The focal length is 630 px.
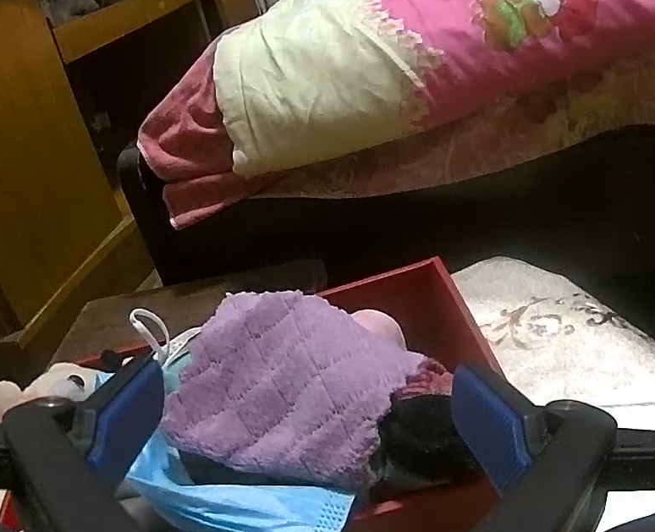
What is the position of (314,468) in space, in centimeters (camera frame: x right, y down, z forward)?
(-0.5, 8.9, 26.6)

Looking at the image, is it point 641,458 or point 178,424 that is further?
point 178,424

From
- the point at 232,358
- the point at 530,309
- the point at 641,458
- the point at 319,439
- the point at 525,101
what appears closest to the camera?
the point at 641,458

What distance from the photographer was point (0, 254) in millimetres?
855

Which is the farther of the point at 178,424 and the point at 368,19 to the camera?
the point at 368,19

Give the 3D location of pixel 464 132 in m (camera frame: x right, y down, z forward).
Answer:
(0.118, -0.113, 0.524)

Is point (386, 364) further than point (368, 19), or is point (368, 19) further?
point (368, 19)

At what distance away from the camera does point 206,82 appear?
0.59 m

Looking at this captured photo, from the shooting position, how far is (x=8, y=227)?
874 millimetres

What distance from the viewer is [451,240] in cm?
59.4

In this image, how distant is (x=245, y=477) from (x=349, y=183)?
0.33 meters

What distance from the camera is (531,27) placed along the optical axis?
46.7cm

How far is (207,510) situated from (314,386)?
7.5 cm

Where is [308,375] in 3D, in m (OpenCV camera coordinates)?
(-0.009, 0.051, 0.293)

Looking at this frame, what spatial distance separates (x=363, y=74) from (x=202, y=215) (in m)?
0.21

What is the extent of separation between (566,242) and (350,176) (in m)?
0.22

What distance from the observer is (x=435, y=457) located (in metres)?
0.25

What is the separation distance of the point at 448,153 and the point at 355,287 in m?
0.18

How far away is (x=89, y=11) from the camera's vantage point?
43.26 inches

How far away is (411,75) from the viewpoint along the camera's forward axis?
49.6 centimetres

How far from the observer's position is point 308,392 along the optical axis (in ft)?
0.94

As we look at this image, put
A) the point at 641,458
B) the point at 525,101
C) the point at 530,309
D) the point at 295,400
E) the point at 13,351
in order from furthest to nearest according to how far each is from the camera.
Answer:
the point at 13,351 > the point at 525,101 > the point at 530,309 > the point at 295,400 > the point at 641,458

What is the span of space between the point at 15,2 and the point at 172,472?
0.89m
